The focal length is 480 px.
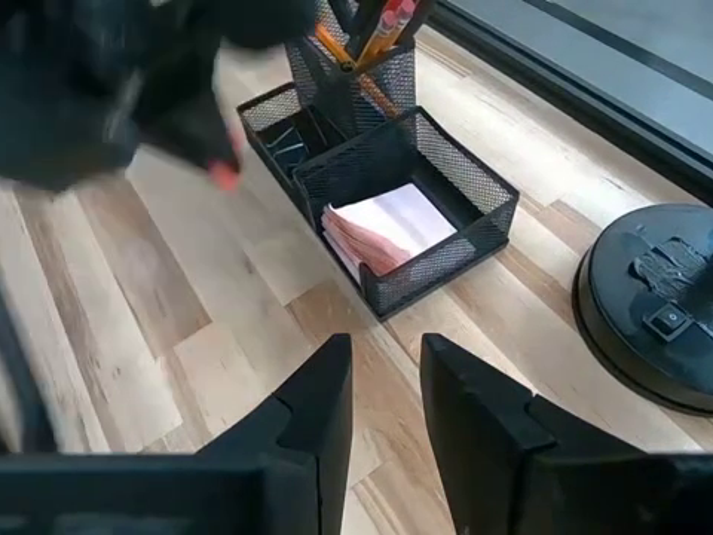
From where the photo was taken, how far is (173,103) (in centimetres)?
19.2

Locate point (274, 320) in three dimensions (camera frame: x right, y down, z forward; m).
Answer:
(-0.054, 0.035, 0.318)

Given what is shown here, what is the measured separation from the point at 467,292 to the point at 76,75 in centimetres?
24.1

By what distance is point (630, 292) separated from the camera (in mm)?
275

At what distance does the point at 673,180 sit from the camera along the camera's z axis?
34.9 cm

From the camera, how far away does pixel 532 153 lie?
0.379m

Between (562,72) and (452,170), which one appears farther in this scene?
(562,72)

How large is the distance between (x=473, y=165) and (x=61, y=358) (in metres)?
0.299

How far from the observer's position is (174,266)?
35.0 centimetres

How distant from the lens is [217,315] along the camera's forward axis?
32.4cm

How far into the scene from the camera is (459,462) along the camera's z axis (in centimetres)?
8.0

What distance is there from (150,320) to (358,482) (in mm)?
176

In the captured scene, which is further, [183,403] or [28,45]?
[183,403]

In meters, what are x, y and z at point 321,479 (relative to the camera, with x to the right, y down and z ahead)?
(-0.004, 0.026, 0.060)

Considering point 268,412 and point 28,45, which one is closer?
point 268,412

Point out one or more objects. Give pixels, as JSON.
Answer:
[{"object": "black mesh organizer", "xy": [459, 223]}]

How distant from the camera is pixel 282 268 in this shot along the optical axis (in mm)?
340

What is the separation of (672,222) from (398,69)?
7.62 inches
